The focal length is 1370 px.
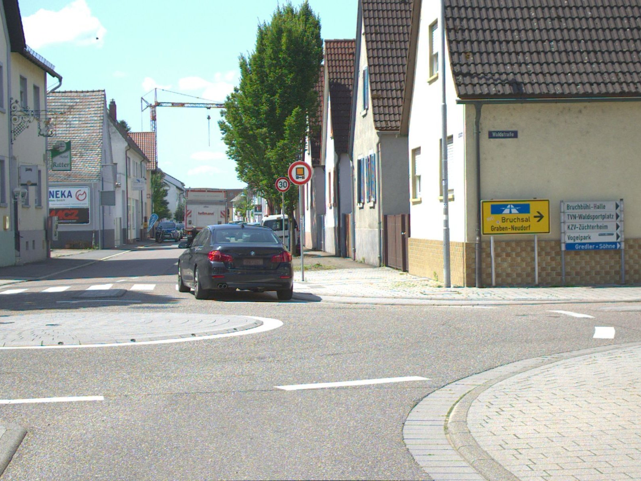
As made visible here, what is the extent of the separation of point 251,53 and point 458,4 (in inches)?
1097

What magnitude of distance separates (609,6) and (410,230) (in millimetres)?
11314

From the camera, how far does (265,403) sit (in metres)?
11.0

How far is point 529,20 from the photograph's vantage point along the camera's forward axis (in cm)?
2888

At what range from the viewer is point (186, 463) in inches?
333

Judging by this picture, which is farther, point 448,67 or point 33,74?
point 33,74

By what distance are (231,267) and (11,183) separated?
81.9 ft

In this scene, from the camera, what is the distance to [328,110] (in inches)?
2111

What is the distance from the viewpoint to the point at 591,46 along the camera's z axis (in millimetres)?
28516

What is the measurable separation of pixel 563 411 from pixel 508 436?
1.14m

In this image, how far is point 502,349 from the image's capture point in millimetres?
15144

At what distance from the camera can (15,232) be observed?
159 ft

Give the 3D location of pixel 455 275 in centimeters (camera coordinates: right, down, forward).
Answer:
(272, 71, 2769)

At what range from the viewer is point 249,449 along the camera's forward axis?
9075mm

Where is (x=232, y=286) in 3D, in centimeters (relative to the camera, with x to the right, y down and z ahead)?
(-163, 85, 2540)

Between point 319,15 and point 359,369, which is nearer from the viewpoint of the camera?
point 359,369

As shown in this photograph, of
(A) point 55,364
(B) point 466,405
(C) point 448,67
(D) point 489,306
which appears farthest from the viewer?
(C) point 448,67

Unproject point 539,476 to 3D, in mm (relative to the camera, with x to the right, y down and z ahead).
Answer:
(1264, 1355, 7951)

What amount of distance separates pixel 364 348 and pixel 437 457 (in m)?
6.53

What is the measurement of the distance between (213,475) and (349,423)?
2.22 meters

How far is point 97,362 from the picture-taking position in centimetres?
1394

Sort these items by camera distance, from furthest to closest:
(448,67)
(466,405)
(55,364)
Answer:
(448,67)
(55,364)
(466,405)

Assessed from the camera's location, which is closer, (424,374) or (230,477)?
(230,477)
